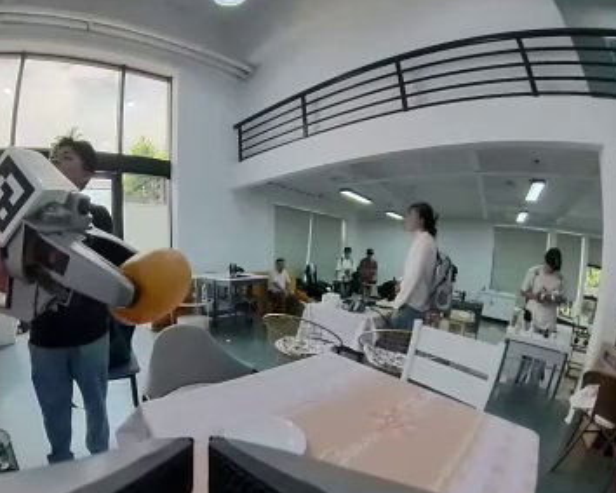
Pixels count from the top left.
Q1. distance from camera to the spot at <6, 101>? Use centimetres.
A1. Estimated at 209.9 centimetres.

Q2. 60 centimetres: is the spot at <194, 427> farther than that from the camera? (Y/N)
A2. N

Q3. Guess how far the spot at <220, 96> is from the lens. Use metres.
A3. It's 4.976 metres away.

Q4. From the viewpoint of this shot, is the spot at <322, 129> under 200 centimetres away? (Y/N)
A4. N

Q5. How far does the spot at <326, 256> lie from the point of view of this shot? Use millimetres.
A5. It's roughly 7182 millimetres from the lens.

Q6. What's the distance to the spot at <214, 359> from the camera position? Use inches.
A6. 39.0 inches.

